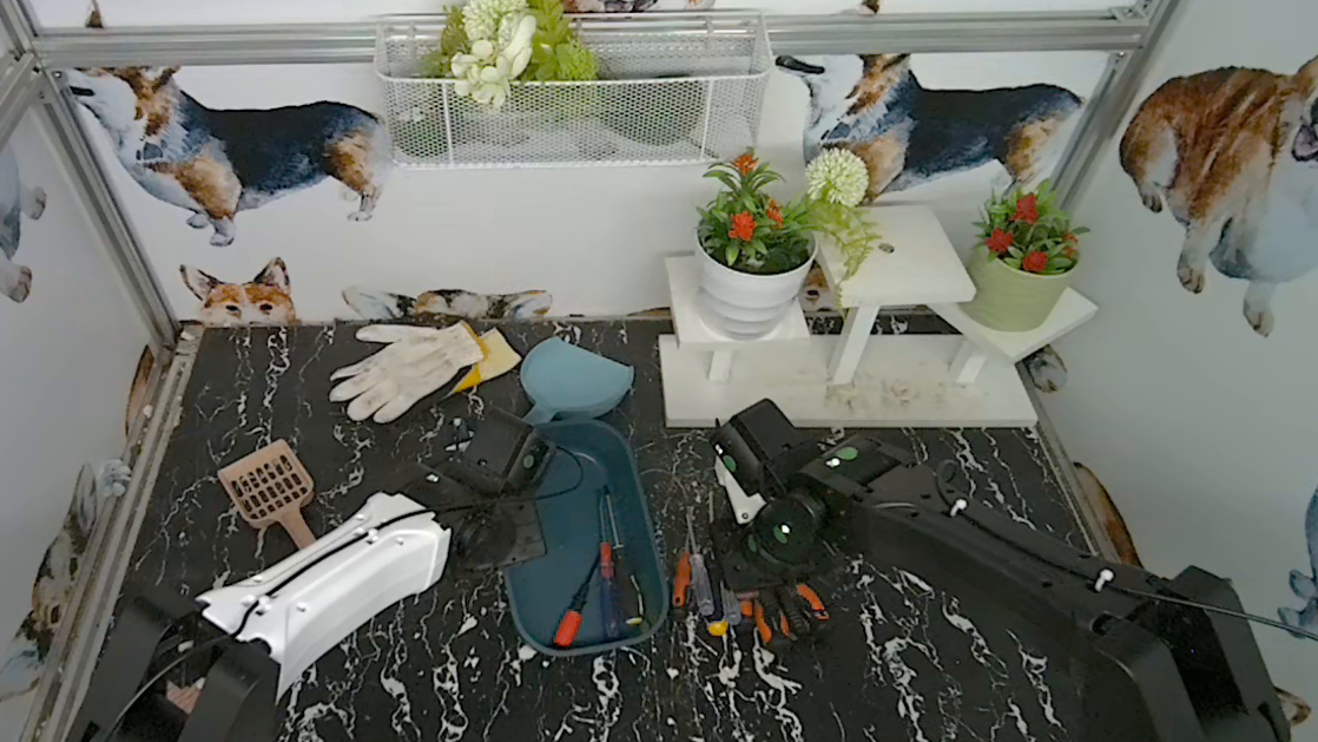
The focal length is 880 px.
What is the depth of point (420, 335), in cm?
120.2
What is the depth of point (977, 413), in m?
1.119
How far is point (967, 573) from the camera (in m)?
0.550
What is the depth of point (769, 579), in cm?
79.1
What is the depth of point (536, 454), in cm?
73.2
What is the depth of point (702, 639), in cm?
93.4
